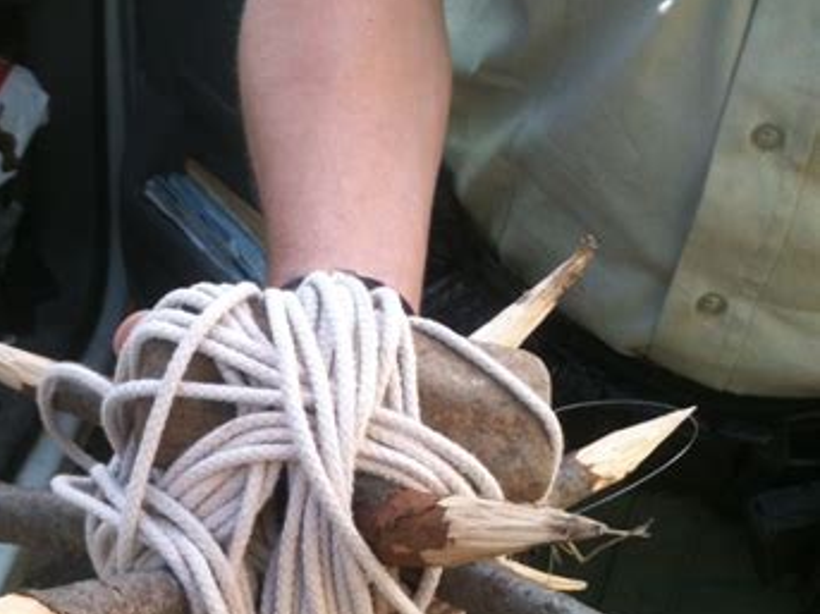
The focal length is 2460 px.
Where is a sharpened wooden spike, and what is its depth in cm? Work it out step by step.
Location: (464, 529)
Opposite edges: (362, 529), (637, 533)
Span in the image = √((637 - 362)² + (533 - 529)²) = 275 px
True span ≈ 9.9 cm
Distance from the camera = focal length · true span / span in the image = 2460 · 9.9 / 275 = 88.6 cm
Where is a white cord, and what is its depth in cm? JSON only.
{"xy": [278, 545], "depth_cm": 92.5}
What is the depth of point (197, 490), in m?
0.927
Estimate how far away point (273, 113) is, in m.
1.181
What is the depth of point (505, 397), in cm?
95.7
